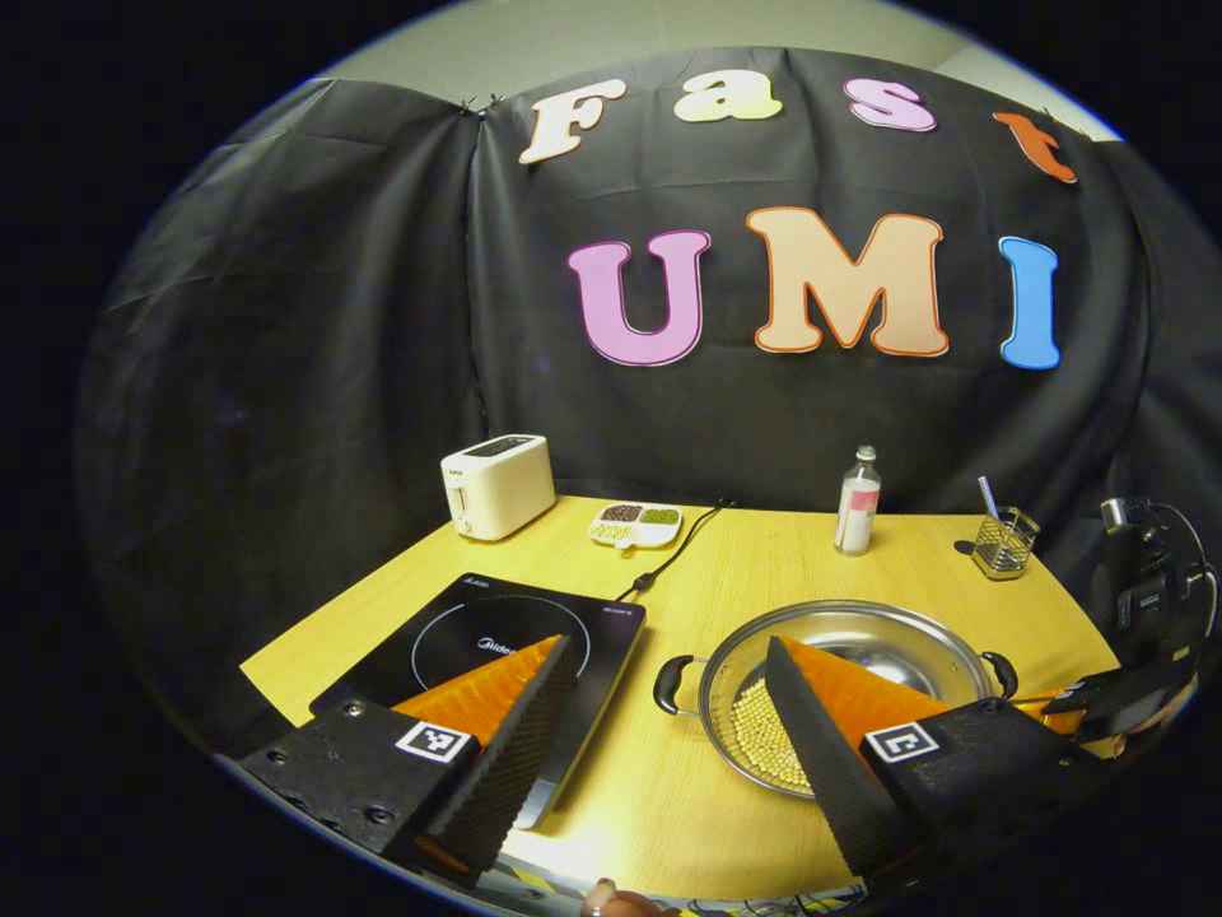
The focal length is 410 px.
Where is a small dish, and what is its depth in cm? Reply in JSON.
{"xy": [635, 522], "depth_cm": 72.5}
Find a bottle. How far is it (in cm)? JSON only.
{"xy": [859, 498], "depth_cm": 58.1}
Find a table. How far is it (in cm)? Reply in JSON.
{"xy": [749, 559], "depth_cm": 61.8}
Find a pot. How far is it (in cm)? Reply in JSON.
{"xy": [896, 642], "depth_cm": 34.3}
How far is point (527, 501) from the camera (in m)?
0.748
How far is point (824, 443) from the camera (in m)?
0.729
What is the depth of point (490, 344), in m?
0.854
